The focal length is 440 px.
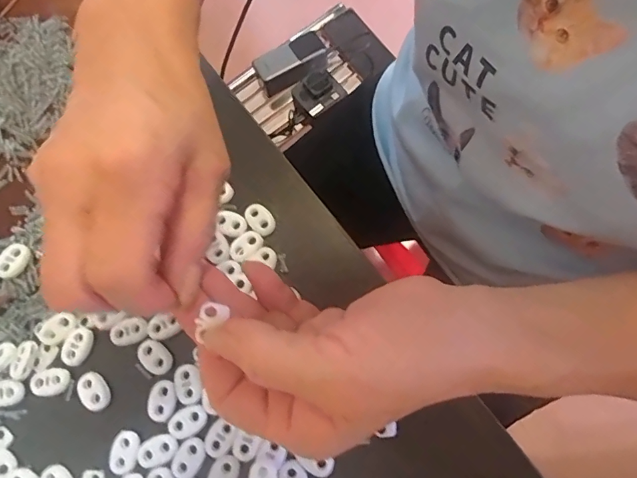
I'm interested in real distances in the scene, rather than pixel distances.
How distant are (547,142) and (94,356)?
0.966 feet

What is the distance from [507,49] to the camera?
22.3 cm

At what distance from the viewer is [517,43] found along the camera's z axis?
21.8 cm

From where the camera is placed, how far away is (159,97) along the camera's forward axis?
18.0 centimetres

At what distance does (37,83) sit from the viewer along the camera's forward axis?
323 mm

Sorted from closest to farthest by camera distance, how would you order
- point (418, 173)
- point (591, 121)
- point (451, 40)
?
1. point (591, 121)
2. point (451, 40)
3. point (418, 173)

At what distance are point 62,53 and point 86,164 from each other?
226 millimetres

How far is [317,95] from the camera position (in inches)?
29.55

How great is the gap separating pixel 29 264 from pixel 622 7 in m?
0.344

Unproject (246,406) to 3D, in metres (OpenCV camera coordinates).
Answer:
(-0.029, 0.068, 0.179)

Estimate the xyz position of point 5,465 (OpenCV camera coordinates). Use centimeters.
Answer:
(-17.9, 13.0, 25.6)

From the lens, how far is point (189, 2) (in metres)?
0.209

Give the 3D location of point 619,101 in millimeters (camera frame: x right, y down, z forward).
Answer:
(133, -61, 190)

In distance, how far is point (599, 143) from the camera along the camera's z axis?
0.667 feet

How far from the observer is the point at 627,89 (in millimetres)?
186

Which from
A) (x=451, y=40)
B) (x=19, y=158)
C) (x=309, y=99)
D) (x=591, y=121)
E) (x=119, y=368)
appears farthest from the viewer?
(x=309, y=99)

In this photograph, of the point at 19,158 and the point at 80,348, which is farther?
the point at 19,158

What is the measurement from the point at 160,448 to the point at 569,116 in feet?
0.921

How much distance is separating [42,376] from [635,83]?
0.346 m

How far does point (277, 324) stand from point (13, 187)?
22.4 cm

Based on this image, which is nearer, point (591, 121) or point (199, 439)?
point (591, 121)

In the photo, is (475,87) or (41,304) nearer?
(475,87)

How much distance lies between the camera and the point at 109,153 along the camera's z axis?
160mm
